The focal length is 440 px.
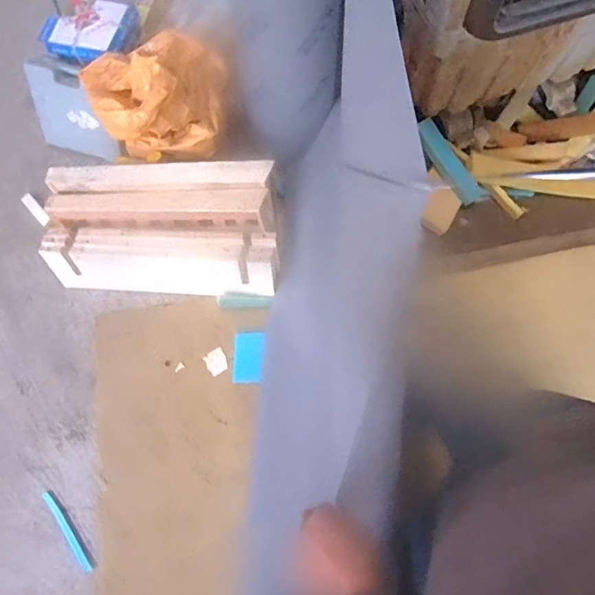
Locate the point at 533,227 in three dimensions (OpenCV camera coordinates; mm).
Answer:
(833, -246, 1556)

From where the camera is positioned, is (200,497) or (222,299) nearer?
(200,497)

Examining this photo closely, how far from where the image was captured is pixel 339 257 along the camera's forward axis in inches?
58.93

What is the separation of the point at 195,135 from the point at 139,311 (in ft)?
2.078

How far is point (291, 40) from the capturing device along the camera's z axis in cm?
120.2

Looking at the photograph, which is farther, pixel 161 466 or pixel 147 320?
pixel 147 320

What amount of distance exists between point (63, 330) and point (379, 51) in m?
1.347

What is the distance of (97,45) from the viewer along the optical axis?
61.57 inches

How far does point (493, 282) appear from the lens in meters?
1.518

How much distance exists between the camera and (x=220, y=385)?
1.492 meters

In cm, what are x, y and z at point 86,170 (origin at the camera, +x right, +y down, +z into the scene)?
(-65.2, -39.1, 136.2)

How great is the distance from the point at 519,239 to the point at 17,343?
178.0 cm

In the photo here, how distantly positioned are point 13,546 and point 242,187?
4.251ft

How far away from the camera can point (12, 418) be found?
1451mm

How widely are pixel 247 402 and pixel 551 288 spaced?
113.1 cm

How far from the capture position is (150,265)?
1.511 meters

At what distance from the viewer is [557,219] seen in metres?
1.553

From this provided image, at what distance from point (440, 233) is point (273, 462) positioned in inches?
35.33

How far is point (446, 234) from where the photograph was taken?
1.458 metres

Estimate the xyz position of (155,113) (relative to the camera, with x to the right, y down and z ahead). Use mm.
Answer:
(-410, -532, 1276)

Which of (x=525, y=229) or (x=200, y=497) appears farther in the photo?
(x=525, y=229)
